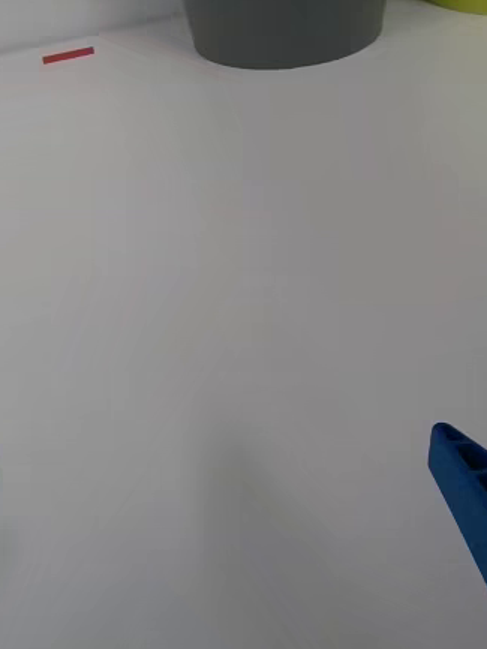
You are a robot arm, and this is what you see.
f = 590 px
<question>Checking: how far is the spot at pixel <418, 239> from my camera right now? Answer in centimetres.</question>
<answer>26.8 cm.</answer>
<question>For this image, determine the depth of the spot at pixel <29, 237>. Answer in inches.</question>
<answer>11.8 in.</answer>
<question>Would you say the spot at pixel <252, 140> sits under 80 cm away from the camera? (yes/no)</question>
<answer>Yes.</answer>
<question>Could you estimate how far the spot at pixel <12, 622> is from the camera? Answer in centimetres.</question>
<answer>16.6 cm.</answer>
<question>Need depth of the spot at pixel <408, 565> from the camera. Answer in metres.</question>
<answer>0.168 m.</answer>
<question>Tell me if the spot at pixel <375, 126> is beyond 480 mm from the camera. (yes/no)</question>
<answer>No.</answer>
